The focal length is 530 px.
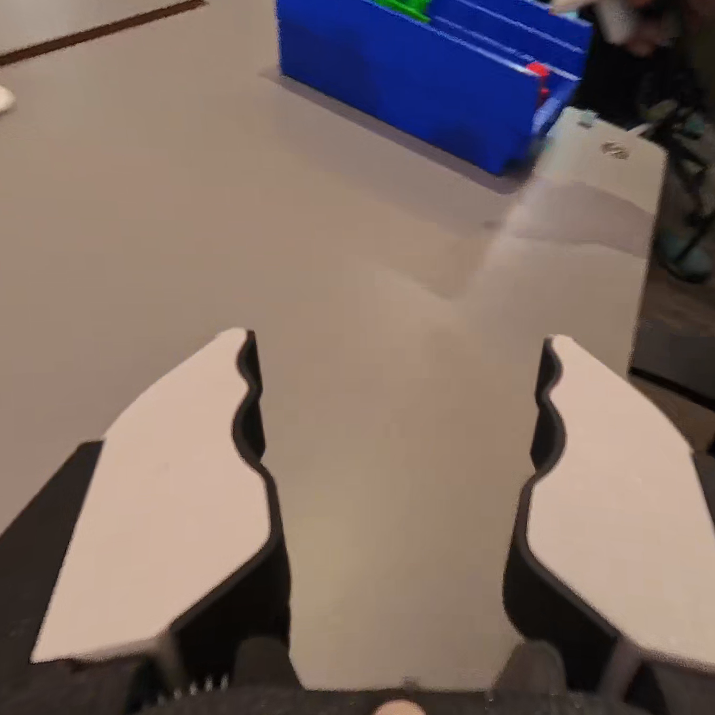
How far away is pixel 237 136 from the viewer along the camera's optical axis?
0.49 meters

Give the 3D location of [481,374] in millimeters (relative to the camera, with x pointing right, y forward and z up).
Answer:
(86, 350, -12)

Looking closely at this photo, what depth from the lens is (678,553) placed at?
6.7cm

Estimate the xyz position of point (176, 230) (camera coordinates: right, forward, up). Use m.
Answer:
(-0.126, 0.393, 0.090)

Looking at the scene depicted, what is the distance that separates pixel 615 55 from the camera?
1721mm

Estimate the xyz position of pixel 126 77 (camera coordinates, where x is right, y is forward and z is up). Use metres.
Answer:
(-0.210, 0.519, 0.258)

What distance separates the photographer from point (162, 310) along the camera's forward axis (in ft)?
1.12

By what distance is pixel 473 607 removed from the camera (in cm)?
24.9

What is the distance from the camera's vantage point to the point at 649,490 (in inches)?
3.04

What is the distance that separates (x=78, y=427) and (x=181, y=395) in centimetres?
21.1

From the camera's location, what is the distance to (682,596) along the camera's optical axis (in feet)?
0.20

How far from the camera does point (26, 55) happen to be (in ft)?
1.68

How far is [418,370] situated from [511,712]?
0.30 metres

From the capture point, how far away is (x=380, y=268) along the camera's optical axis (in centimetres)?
40.4
